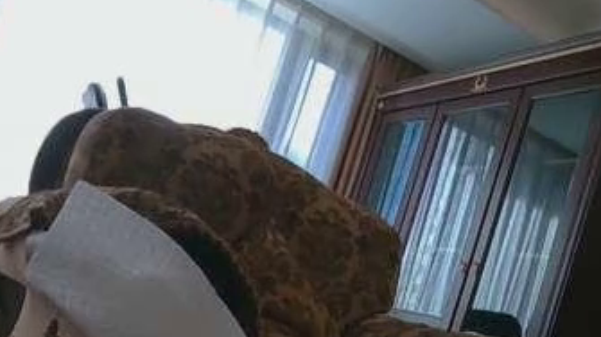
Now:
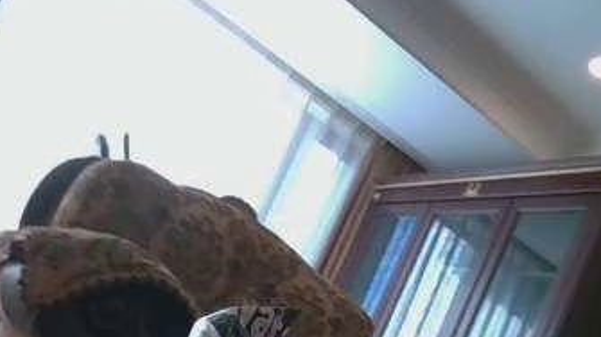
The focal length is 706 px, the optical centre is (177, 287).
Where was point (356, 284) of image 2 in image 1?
[371, 197]
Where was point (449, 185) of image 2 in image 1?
[455, 83]
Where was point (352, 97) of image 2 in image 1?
[343, 6]
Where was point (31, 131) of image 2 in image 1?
[22, 92]
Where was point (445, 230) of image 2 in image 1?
[455, 130]
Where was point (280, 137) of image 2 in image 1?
[275, 59]
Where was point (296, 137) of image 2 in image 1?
[290, 56]
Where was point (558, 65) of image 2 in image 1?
out of view
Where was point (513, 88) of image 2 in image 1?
out of view
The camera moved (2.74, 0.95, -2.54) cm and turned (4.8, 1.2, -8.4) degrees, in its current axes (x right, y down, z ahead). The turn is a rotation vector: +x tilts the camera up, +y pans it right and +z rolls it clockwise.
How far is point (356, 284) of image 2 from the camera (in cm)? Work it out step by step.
Match in image 1: (371, 197)
Lens distortion: small
With the camera's turn undone = (371, 197) rotated by (-4.8, -1.2, 8.4) degrees = (361, 285)
Parallax in x = 361 − 356 = 5 px, too small to triangulate
Estimated depth ≈ 394.8 cm
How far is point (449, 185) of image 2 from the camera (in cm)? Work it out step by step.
Match in image 1: (455, 83)
Lens distortion: small
With the camera's turn undone = (455, 83) rotated by (-4.8, -1.2, 8.4) degrees = (455, 187)
Parallax in x = 455 − 449 = 6 px, too small to triangulate
Estimated depth ≈ 352.9 cm
